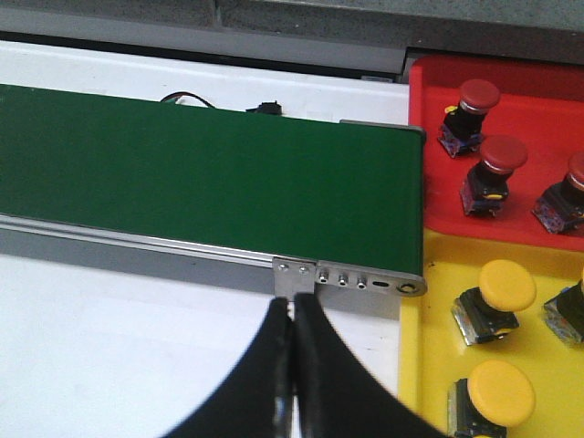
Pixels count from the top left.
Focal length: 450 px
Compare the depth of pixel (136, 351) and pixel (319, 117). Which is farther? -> pixel (319, 117)
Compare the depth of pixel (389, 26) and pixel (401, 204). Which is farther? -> pixel (389, 26)
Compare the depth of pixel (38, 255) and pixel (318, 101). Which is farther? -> pixel (318, 101)
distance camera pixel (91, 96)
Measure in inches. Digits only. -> 17.2
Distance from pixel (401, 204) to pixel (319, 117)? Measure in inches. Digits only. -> 7.9
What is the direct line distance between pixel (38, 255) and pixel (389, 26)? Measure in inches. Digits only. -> 16.6
